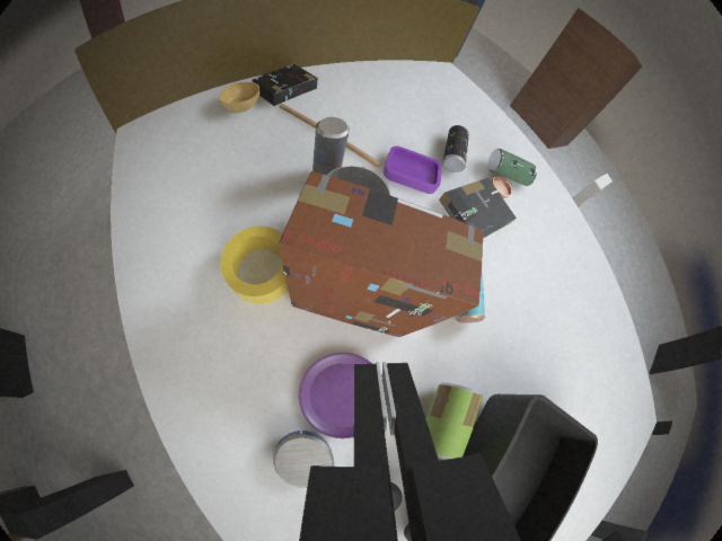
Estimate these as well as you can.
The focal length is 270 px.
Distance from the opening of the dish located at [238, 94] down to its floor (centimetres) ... 4
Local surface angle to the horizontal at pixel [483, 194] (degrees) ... 0
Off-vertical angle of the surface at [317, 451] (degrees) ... 89
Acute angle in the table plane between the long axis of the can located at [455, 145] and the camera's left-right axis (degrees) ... 71
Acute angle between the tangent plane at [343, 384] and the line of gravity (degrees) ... 90
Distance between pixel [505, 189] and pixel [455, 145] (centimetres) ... 18
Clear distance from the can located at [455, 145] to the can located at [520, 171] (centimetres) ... 7
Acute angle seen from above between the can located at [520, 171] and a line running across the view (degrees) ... 7
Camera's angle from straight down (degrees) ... 23
